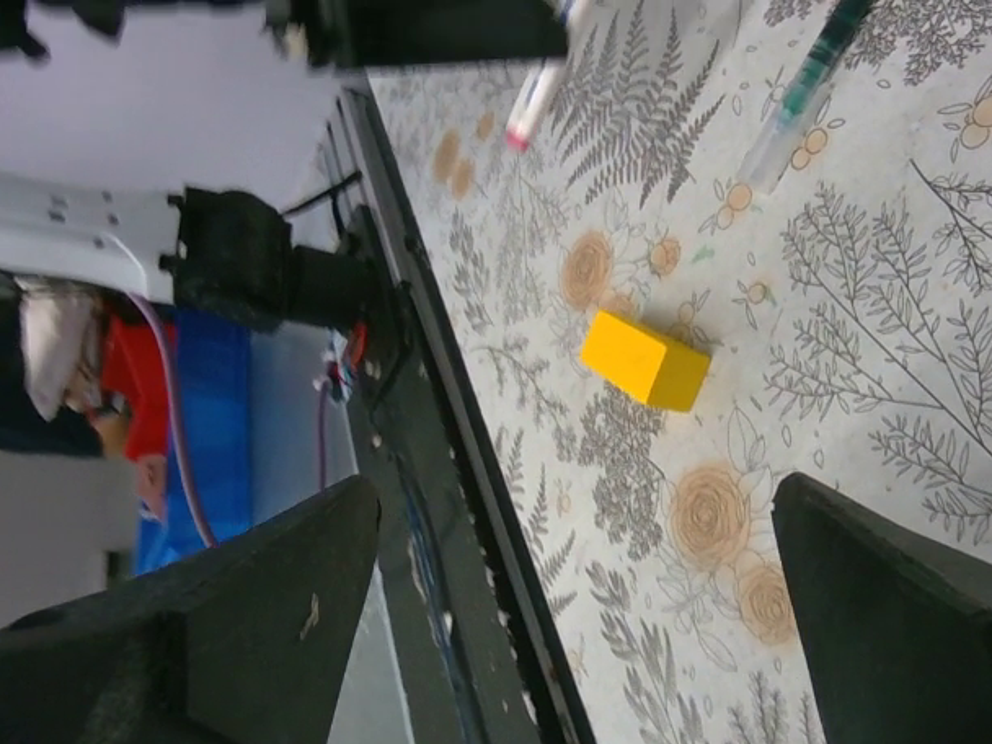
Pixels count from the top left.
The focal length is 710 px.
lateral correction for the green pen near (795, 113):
right
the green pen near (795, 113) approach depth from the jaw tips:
0.16 metres
